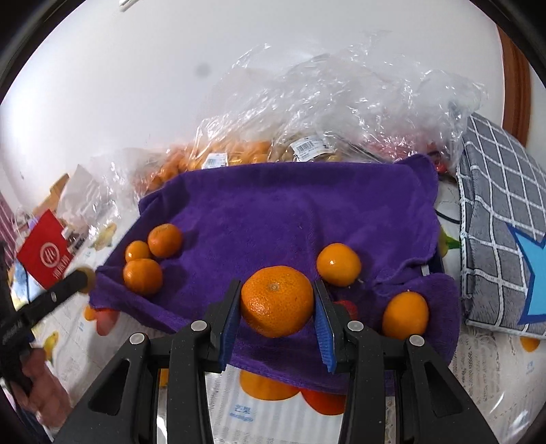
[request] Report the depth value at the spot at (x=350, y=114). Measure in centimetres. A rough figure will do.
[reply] Maybe 25 centimetres.
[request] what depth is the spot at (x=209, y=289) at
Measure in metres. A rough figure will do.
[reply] Its depth is about 0.18 metres.
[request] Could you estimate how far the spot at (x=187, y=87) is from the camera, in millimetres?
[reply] It's roughly 339 millimetres from the lens.
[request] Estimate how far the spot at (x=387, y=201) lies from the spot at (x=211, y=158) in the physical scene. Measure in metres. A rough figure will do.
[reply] roughly 0.28 metres
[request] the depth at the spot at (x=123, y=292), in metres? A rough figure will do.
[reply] I'd say 0.15 metres.
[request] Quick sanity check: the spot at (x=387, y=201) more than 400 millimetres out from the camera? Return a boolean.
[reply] False
